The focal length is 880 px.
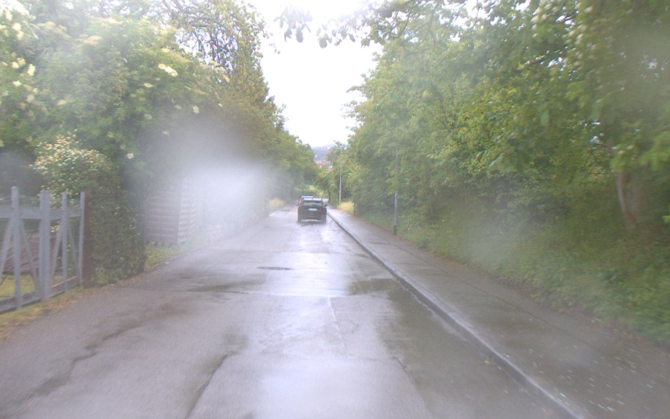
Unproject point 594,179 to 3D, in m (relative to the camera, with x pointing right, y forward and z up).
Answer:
(4.81, 16.31, 0.53)

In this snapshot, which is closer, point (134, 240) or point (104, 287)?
point (104, 287)

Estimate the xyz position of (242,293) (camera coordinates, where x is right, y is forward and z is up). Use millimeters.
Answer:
(-1483, 14028, -1273)

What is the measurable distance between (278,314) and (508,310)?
10.1 ft

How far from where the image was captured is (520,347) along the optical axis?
888cm

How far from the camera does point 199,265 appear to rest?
1867cm

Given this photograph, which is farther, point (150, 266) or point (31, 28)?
point (150, 266)

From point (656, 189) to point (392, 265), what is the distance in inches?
394

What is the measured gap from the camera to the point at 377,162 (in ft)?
132

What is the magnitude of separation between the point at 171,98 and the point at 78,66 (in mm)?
1638

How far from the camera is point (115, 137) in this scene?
48.7 ft

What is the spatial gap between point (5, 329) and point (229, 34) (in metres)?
23.5

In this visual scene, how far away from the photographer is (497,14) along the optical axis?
13.7 meters

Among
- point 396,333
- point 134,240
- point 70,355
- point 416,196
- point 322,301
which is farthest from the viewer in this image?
point 416,196

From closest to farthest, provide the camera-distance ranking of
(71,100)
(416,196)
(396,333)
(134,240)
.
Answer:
(396,333) → (71,100) → (134,240) → (416,196)

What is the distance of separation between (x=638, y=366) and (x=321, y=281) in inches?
364

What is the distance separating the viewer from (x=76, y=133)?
47.5ft

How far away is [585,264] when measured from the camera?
12.8 m

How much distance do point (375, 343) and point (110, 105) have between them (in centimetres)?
750

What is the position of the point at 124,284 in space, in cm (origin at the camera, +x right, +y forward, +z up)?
(-353, 1472, -119)

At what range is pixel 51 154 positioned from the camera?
13.7 meters

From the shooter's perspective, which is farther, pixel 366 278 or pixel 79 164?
pixel 366 278

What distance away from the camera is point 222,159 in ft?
94.8
